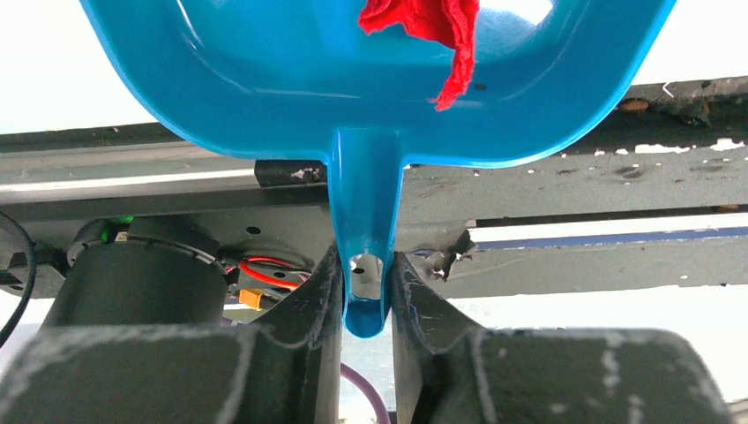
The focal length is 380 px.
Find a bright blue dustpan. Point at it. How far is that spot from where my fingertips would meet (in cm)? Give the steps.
Where the fingertips would meet: at (371, 258), depth ≈ 14.9 cm
Bright blue dustpan: at (263, 77), depth ≈ 10.8 cm
Forward = object depth - fingertip depth = 10.8 - 14.9 = -4.1 cm
Right of the fingertips ≈ -3.1 cm
Down from the fingertips ≈ -5.7 cm
Total distance = sqrt(forward^2 + right^2 + down^2) = sqrt((-4.1)^2 + (-3.1)^2 + (-5.7)^2) = 7.7 cm
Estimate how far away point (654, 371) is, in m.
0.032
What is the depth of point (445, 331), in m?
0.071
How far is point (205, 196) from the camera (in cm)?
15.6
